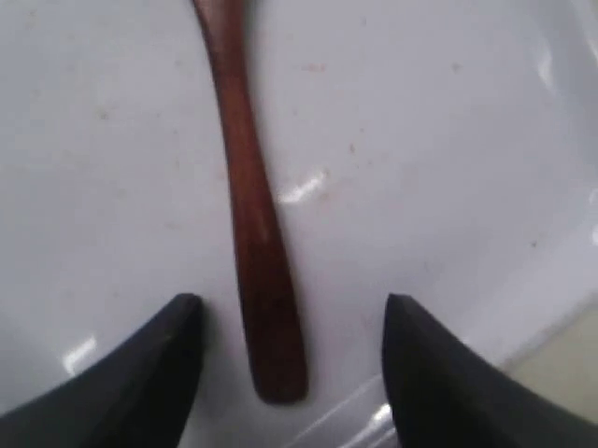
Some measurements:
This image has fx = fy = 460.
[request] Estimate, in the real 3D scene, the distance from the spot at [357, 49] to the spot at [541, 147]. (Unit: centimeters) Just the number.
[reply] 7
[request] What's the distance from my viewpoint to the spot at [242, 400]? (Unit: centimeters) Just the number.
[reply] 13
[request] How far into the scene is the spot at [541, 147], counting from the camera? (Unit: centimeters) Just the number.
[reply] 14
